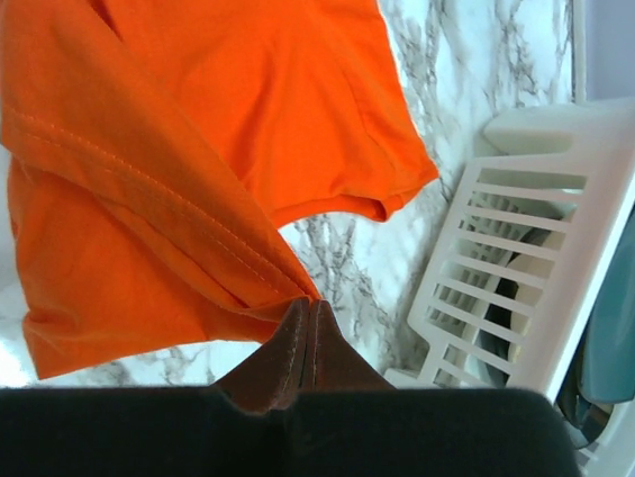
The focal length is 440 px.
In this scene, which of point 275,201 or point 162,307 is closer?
point 162,307

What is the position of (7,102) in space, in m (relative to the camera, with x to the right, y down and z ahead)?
(-0.114, -0.050, 0.166)

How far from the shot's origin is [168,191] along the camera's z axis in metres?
0.173

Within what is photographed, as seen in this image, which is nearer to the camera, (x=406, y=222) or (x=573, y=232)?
(x=573, y=232)

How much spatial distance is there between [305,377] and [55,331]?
15.7cm

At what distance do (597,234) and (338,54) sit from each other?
0.211 metres

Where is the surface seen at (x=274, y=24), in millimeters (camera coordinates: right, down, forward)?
(-26, -131, 274)

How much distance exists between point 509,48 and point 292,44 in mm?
254

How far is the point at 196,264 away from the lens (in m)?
0.180

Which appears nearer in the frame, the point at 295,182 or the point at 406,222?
the point at 295,182

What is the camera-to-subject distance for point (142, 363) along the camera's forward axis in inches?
11.37

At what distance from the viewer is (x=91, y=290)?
0.190 metres

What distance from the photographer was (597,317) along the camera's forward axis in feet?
1.101

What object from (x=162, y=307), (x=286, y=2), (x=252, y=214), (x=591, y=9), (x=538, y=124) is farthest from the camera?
(x=591, y=9)

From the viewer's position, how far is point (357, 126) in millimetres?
322

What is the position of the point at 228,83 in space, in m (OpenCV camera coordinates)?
(-0.053, -0.092, 0.267)

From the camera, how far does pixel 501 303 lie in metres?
0.336

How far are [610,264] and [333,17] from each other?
0.902 feet

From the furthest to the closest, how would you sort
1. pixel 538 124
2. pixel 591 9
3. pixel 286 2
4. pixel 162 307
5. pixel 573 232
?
pixel 591 9, pixel 538 124, pixel 573 232, pixel 286 2, pixel 162 307

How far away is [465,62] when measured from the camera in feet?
1.294

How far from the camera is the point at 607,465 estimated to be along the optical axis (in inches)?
17.99

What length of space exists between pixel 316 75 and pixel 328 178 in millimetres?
71

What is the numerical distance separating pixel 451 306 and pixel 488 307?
3.1cm
